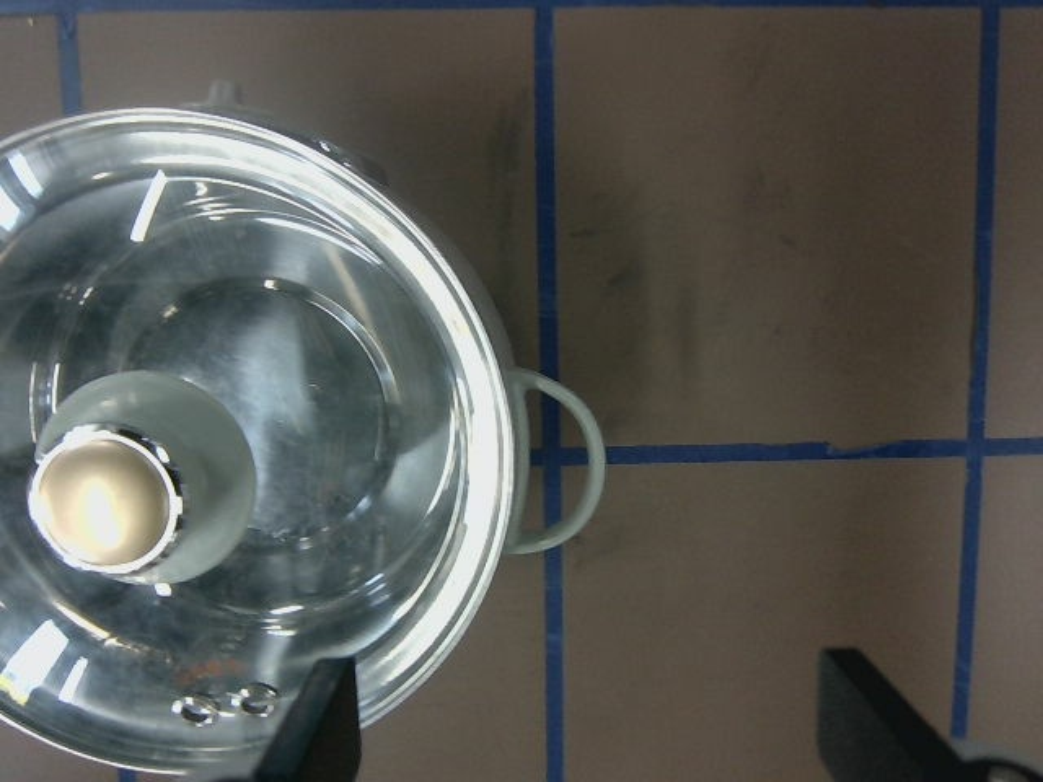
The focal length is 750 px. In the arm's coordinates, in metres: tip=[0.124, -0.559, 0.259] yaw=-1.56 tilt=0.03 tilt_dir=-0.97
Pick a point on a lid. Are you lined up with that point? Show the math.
Lid: at (212, 541)
Where the gripper would land: (535, 464)
Offset right in the picture ~ -0.114 m
Offset up in the picture ~ 0.004 m
Picture right, in the arm's axes = (cos(yaw), sin(yaw)) = (cos(-1.56), sin(-1.56)) = (0.011, -1.000)
Picture up, in the arm's axes = (-sin(yaw), cos(yaw)) = (1.000, 0.011)
Move = offset right * picture right + offset up * picture up = -0.114 * (0.011, -1.000) + 0.004 * (1.000, 0.011) = (0.003, 0.114) m
Goal = tip + move = (0.124, -0.559) + (0.003, 0.114) = (0.127, -0.445) m
Length of the move = sqrt(0.003**2 + 0.114**2) = 0.114 m
Lined up (within 0.02 m)? 0.114 >= 0.02, so no
